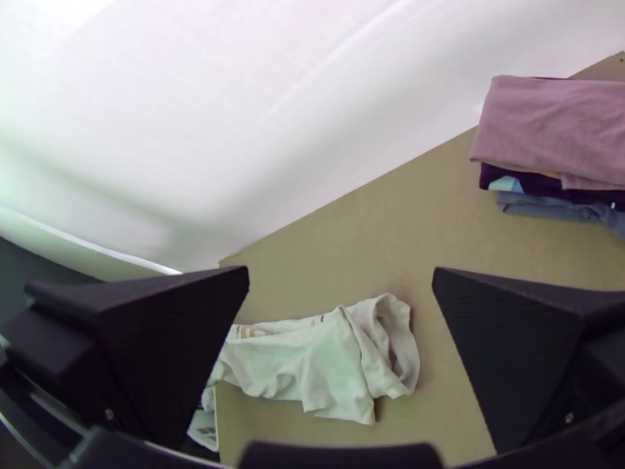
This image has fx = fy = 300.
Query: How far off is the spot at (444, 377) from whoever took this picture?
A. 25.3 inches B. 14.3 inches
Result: B.
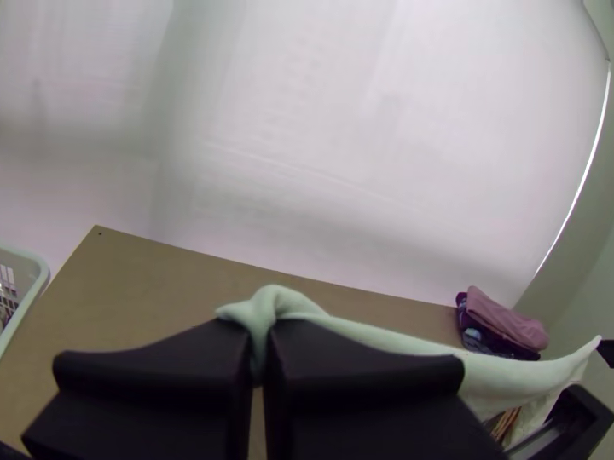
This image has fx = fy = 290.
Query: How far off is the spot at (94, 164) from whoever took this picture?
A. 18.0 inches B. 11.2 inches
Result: A.
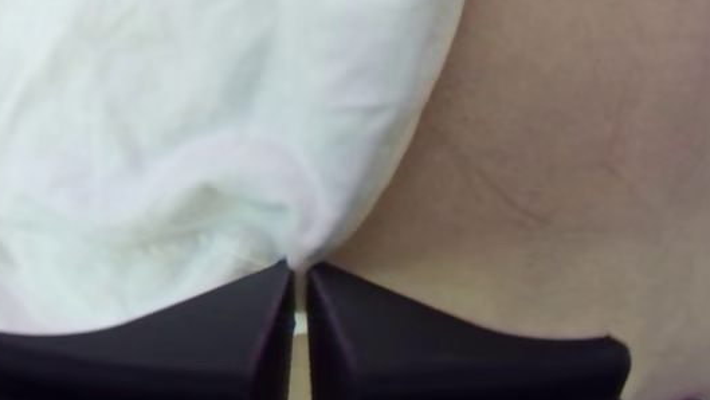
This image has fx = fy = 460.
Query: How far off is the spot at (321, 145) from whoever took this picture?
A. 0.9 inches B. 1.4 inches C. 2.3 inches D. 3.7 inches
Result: D.
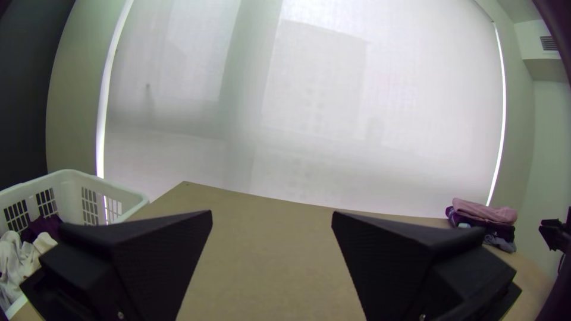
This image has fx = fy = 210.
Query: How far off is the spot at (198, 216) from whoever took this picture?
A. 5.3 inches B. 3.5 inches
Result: B.
